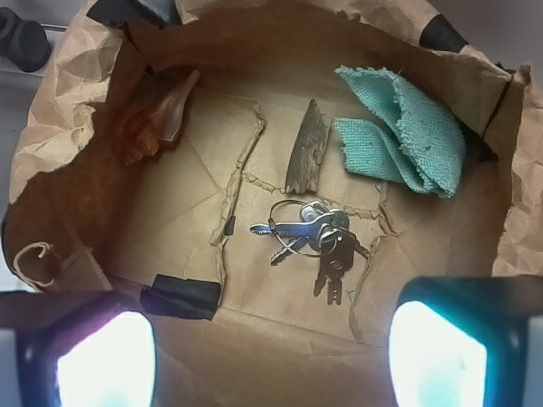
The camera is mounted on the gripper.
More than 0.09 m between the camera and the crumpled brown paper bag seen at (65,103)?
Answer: Yep.
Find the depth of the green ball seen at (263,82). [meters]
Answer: No green ball in this image.
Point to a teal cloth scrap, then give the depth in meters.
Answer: (402,137), 0.172 m
